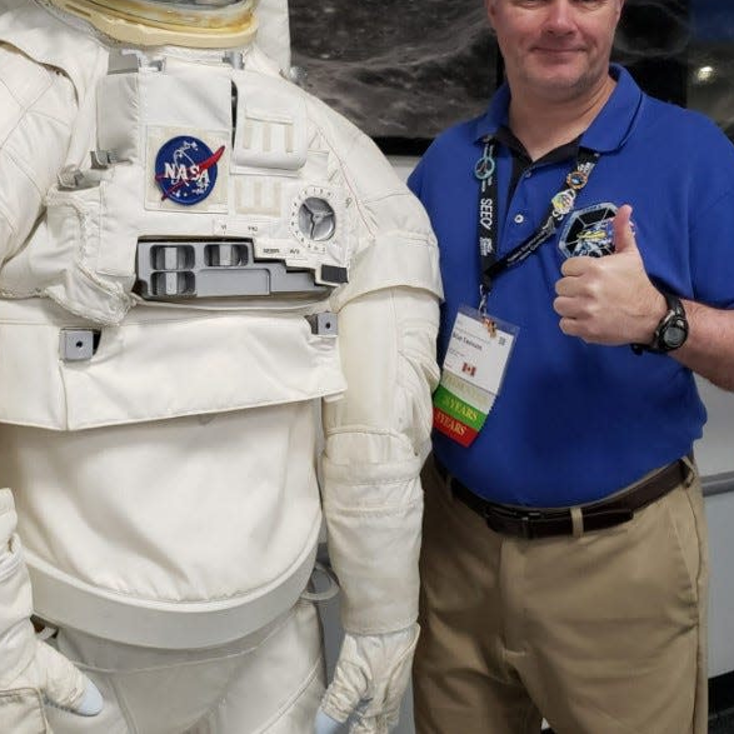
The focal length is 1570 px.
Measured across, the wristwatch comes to 0.04 meters.
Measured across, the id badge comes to 0.08 meters.
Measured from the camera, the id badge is 2.18 meters away.
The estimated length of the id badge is 0.18 meters.
